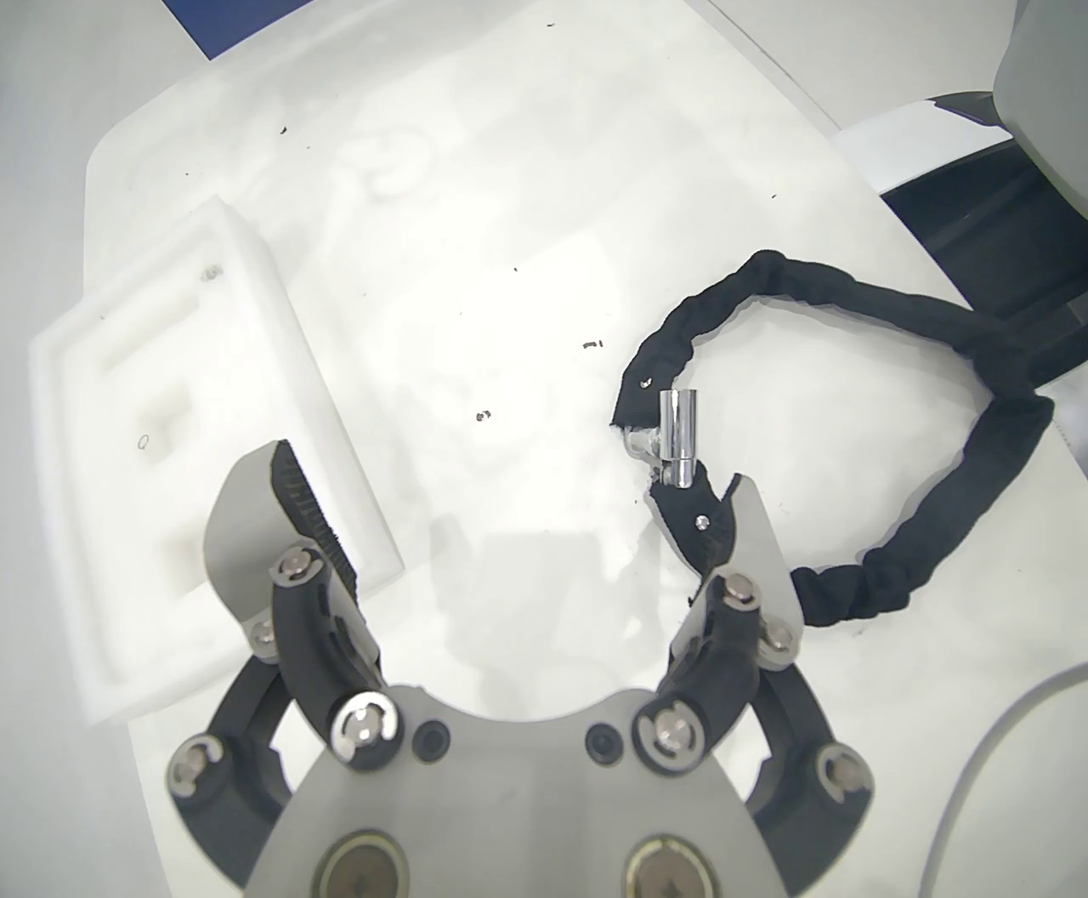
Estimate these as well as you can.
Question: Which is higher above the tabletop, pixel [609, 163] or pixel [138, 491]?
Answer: It's pixel [138, 491].

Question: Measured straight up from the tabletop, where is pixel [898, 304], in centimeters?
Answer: Its height is 1.9 centimeters.

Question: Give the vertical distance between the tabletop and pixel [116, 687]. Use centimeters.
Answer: Its height is 3.8 centimeters.

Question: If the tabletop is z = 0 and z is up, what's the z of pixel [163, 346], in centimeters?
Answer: Its height is 3.1 centimeters.

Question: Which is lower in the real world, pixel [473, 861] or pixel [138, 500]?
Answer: Pixel [138, 500] is lower.

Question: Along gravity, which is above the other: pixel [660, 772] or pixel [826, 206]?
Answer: It's pixel [660, 772].

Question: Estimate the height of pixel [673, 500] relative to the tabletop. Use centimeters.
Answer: It's 1.8 centimeters up.

